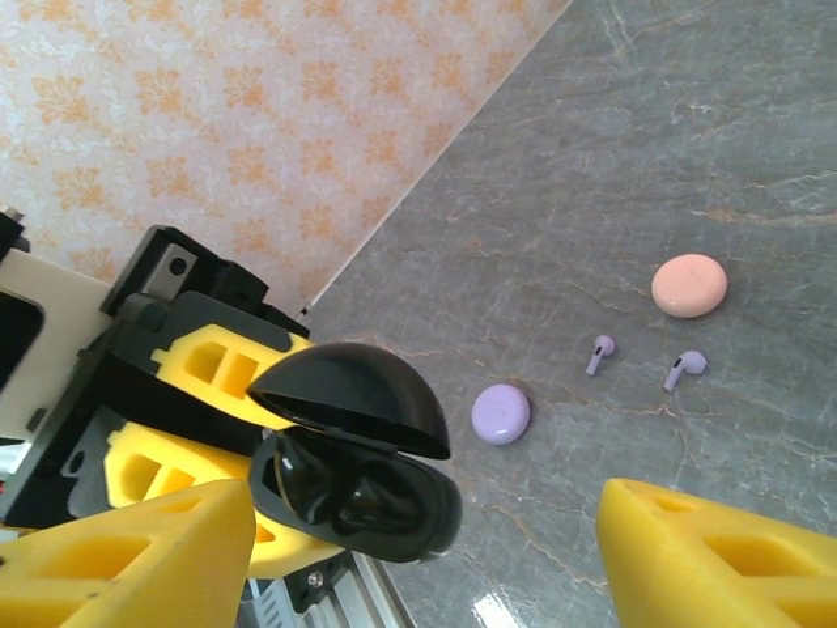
the case lid span across (centimetres): 2.1
front-most of the lavender earbud at pixel column 693, row 363, the case lid: case lid
Euclidean the case lid at pixel column 353, row 391–the lavender earbud at pixel column 693, row 363 (centimetres): 31.4
